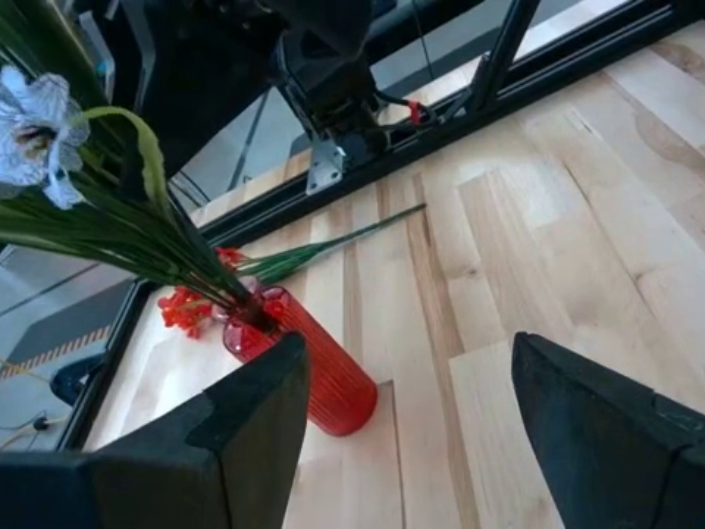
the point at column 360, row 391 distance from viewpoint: 329 millimetres.
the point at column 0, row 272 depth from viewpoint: 4978 millimetres.
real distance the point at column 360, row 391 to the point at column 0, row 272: 5891 millimetres.
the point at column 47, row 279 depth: 4033 millimetres.
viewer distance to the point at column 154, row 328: 599 millimetres.
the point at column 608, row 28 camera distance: 493 millimetres.
